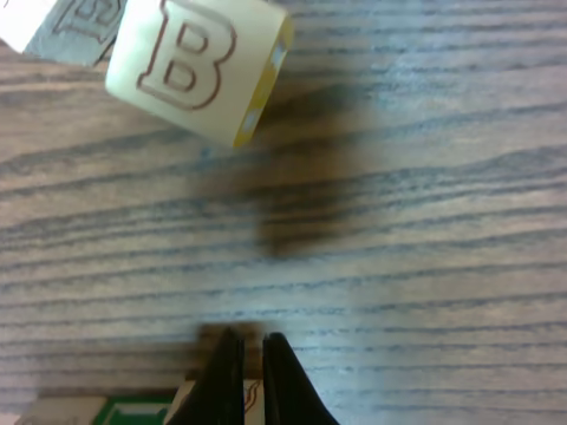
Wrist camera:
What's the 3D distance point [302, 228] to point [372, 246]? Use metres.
They're about 0.021 m apart.

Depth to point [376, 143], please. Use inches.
It's roughly 4.2 in from the lens.

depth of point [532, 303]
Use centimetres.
Close to 11.7 cm.

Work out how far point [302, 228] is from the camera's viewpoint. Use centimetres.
Depth: 11.5 cm.

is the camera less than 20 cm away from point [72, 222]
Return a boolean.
True

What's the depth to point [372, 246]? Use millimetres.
Looks like 115 mm.

